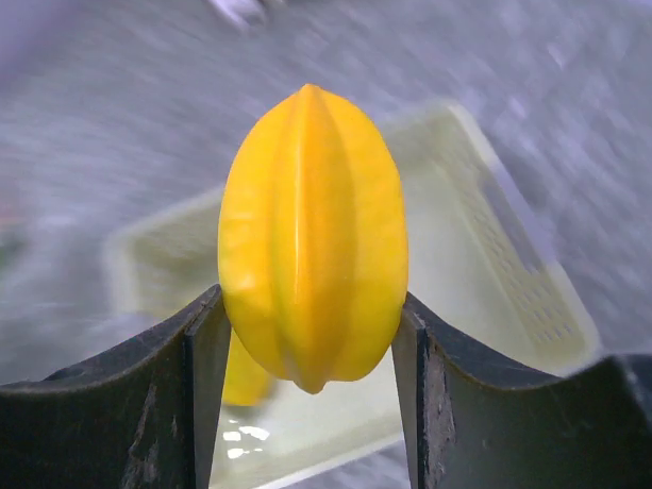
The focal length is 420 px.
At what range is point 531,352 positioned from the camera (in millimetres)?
326

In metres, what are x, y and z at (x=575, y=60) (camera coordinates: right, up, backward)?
(0.240, 0.177, -0.395)

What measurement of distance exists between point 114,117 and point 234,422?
346 mm

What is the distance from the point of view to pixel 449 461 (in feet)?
0.243

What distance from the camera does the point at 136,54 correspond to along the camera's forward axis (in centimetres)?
48.0

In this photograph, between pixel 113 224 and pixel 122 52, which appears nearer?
pixel 113 224

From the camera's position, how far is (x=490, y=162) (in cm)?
29.3

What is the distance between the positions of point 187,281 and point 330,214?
0.308 meters

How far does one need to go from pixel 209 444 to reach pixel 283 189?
0.230 feet

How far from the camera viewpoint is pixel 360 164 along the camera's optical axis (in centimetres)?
11.8

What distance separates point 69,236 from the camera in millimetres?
424

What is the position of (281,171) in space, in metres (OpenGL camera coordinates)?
(-0.012, 0.020, -0.113)

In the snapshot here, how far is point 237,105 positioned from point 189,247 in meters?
0.163

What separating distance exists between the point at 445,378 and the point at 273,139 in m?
0.081

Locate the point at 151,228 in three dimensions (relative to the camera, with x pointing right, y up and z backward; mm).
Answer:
(-136, 13, -327)

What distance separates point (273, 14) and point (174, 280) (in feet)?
1.027

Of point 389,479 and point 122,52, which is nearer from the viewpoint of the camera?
point 389,479

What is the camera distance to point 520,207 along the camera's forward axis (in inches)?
11.02

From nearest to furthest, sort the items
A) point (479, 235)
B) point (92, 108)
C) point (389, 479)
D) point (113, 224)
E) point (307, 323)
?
point (307, 323), point (389, 479), point (479, 235), point (113, 224), point (92, 108)

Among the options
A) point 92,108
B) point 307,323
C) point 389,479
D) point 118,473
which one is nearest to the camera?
point 118,473

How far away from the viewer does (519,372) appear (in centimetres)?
7.2

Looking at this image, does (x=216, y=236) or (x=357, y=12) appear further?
(x=357, y=12)

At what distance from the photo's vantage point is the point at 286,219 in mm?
106
